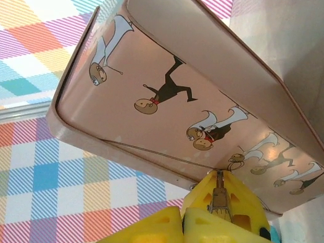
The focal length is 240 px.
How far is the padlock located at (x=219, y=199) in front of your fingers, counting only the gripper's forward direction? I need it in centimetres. 3.1 cm.
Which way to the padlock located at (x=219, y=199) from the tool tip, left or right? Right.
